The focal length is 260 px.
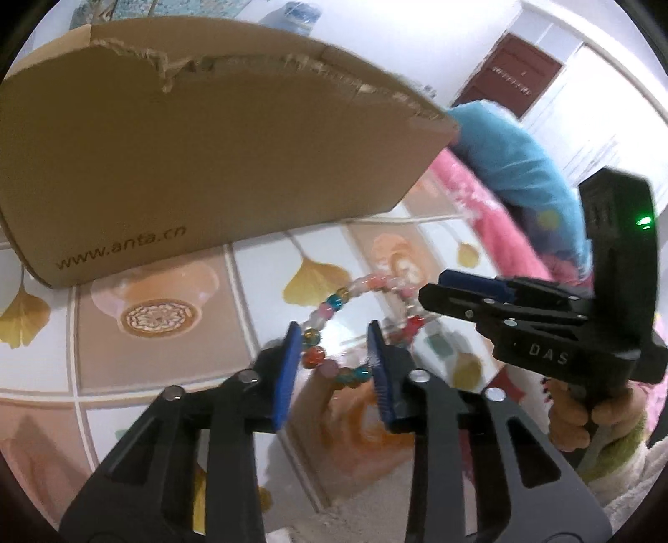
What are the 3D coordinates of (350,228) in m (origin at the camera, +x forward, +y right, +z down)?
(0.207, 0.011, -0.030)

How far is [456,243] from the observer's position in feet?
0.885

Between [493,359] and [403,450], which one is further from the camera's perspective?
[493,359]

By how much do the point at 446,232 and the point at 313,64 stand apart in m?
0.244

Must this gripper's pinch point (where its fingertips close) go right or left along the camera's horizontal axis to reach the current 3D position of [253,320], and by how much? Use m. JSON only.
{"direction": "left", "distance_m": 0.043}

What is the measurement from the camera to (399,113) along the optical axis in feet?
0.409

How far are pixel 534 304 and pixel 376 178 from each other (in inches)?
5.72

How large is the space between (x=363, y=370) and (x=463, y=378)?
0.094 meters

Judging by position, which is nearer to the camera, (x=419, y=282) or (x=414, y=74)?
(x=419, y=282)

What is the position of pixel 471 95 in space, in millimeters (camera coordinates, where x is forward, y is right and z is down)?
(2100, 1496, -1894)

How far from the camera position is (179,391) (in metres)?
0.062

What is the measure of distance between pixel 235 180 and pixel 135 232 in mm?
54

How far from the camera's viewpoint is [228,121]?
0.251 feet

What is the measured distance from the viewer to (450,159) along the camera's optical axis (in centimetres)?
42.3

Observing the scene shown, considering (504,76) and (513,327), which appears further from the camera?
(504,76)

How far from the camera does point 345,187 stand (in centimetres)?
16.5

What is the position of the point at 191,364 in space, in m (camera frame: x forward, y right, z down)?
(0.098, -0.066, 0.045)

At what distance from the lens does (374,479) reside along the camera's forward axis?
0.319ft

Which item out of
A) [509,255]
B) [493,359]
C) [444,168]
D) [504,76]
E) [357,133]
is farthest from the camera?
[504,76]

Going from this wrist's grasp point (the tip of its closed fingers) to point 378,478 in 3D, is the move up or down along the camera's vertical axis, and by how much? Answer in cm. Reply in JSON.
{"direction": "down", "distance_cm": 7.6}

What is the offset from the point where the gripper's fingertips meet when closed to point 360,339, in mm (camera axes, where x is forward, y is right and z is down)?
(18, 15, 10)

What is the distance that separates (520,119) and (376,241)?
2867 mm

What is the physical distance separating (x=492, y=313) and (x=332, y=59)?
32.2 cm

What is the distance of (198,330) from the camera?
109mm

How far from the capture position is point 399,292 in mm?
189

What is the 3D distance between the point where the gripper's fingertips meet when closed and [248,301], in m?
0.049

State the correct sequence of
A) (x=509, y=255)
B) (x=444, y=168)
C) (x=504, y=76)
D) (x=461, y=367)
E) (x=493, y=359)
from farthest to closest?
(x=504, y=76), (x=444, y=168), (x=509, y=255), (x=493, y=359), (x=461, y=367)
